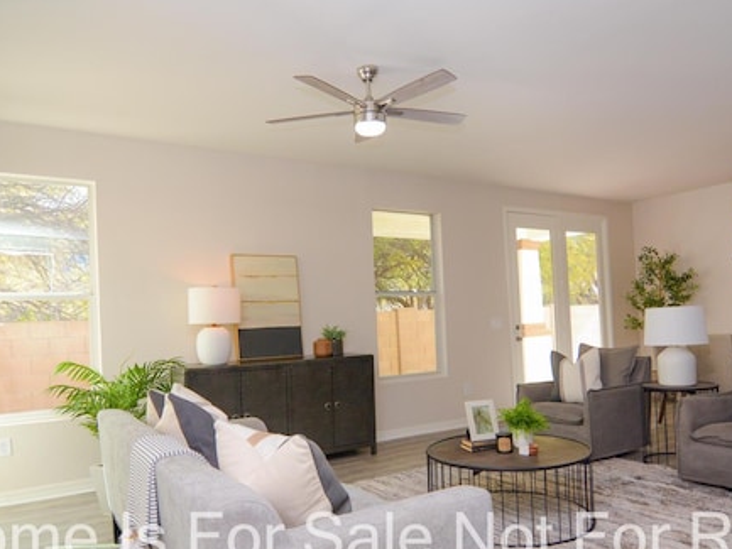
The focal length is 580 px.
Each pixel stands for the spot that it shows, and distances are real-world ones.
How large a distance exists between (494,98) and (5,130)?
3419 millimetres

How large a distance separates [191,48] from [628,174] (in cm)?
492

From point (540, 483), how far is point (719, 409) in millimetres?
1270

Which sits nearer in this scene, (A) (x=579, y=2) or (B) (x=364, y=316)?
(A) (x=579, y=2)

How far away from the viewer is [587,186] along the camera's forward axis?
6858 millimetres

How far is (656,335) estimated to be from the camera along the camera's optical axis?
14.0 ft

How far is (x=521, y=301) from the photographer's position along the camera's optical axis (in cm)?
680

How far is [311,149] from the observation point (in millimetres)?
5063

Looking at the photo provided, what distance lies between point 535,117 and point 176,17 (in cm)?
265

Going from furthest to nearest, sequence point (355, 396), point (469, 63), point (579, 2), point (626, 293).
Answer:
point (626, 293) > point (355, 396) > point (469, 63) > point (579, 2)

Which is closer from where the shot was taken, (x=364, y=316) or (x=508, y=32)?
(x=508, y=32)

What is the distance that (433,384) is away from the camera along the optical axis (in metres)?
6.00

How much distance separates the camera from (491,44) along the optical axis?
3238 millimetres

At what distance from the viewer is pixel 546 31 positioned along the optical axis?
3.10m

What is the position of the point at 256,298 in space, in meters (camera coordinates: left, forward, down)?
(0.94, 5.02, 0.21)

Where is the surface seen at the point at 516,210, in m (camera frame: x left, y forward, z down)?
(-1.75, 6.82, -0.74)

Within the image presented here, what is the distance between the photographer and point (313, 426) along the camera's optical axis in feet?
15.5

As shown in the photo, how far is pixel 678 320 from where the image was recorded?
4.18 meters

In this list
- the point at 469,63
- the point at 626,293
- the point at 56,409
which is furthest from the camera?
the point at 626,293

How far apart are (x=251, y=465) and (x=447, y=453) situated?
65.6 inches

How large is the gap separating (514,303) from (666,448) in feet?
7.95

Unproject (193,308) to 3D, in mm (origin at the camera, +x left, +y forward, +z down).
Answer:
(1315, 4467, 263)

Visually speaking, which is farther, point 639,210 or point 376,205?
point 639,210
